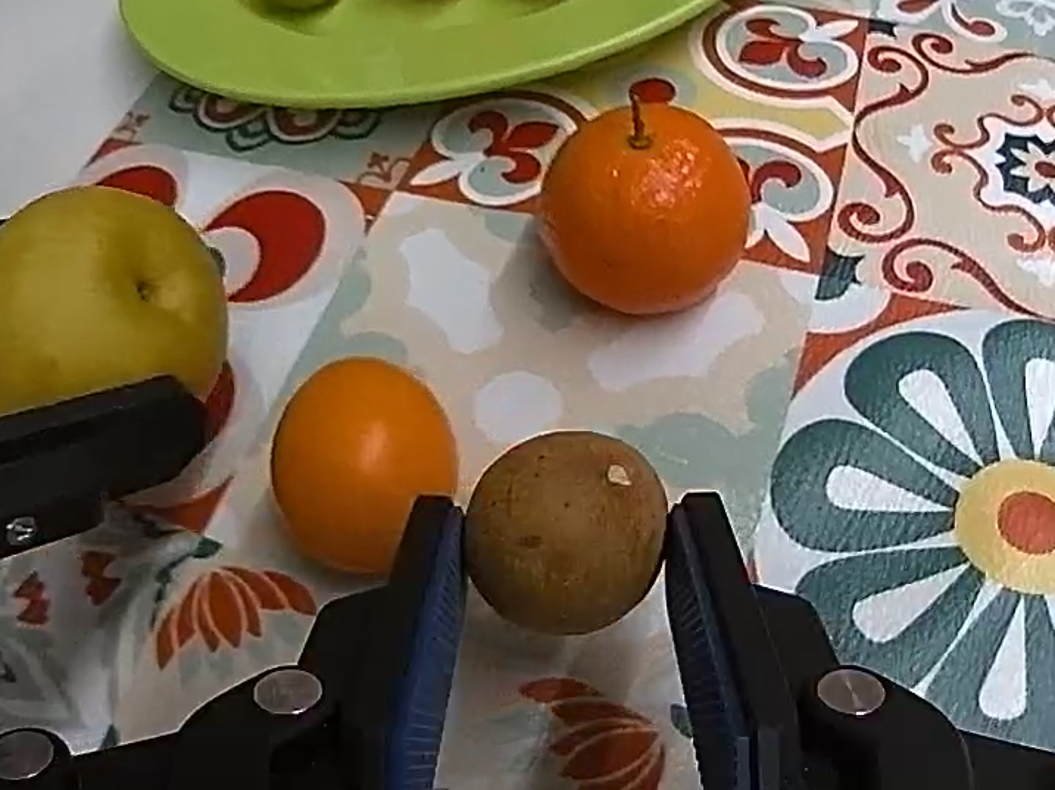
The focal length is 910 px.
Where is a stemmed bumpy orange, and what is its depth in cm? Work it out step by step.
Position in the image: (645, 215)
Edge pixels: (569, 286), (720, 134)
Size in the image = √((720 - 569)² + (286 - 134)²) = 214 px
Real size ≈ 4.0 cm
Depth = focal length × real size / size in the image = 910 × 4.0 / 214 = 17.0 cm
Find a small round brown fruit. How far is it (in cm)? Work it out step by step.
Position in the image: (564, 531)
Edge pixels: (567, 431), (567, 636)
Size in the image = 636 - 431 = 205 px
Real size ≈ 2.7 cm
Depth = focal length × real size / size in the image = 910 × 2.7 / 205 = 12.0 cm
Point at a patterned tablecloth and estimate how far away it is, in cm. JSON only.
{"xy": [995, 178], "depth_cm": 19.5}
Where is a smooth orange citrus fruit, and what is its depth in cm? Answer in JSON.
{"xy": [365, 465], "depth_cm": 14.1}
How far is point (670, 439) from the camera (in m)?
0.166
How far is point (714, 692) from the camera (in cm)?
8.2
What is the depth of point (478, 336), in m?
0.185
